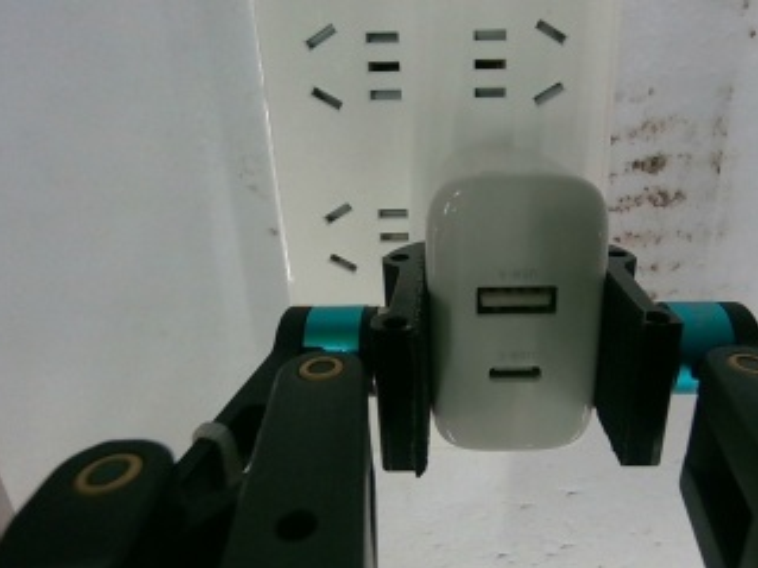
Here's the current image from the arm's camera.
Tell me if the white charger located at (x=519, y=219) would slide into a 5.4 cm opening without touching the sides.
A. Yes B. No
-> A. Yes
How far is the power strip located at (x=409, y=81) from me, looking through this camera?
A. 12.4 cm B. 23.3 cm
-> A. 12.4 cm
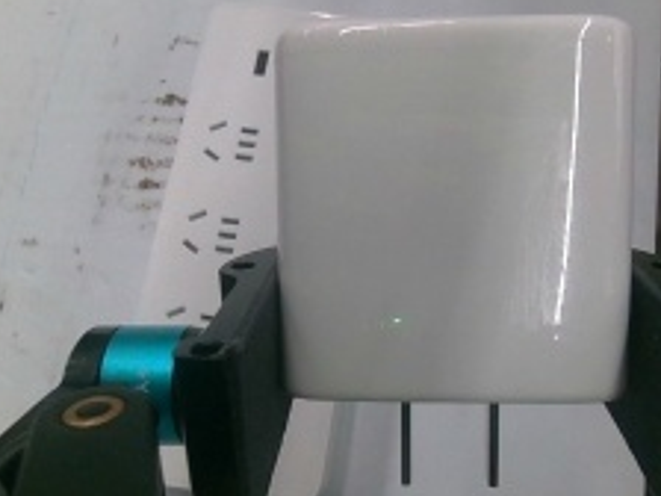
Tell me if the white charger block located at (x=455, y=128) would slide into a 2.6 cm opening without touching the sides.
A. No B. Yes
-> A. No
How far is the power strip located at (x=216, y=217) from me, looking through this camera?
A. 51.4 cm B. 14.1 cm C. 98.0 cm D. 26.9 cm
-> D. 26.9 cm
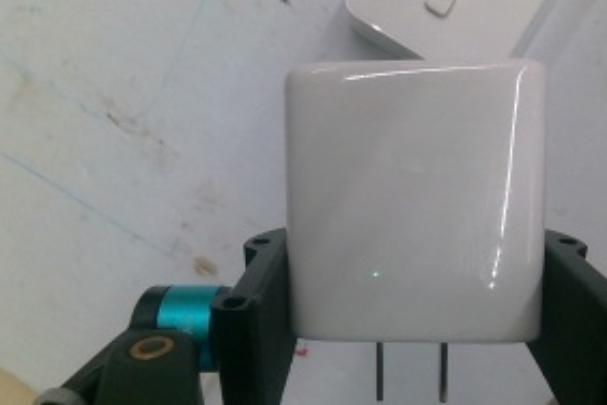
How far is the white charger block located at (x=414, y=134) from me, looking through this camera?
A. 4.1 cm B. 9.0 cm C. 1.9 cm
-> B. 9.0 cm
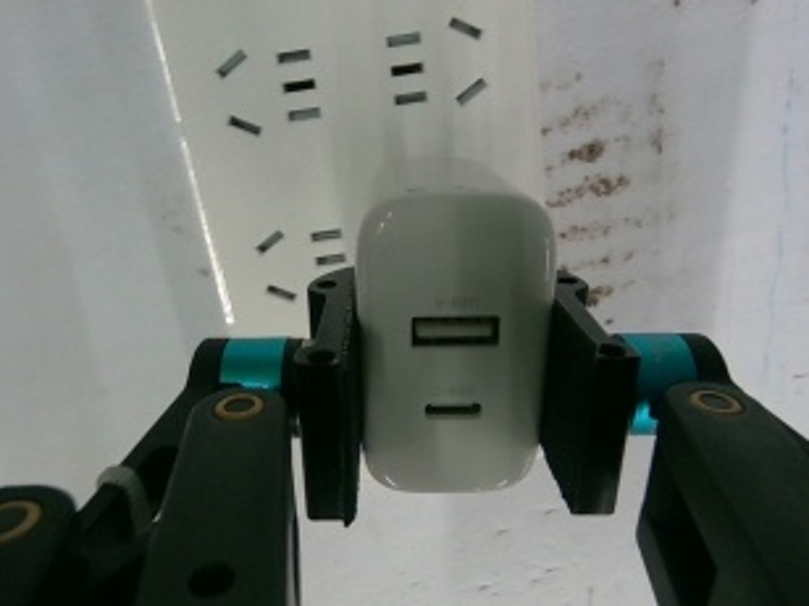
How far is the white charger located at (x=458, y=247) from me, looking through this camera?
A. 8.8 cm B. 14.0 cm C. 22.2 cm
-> A. 8.8 cm
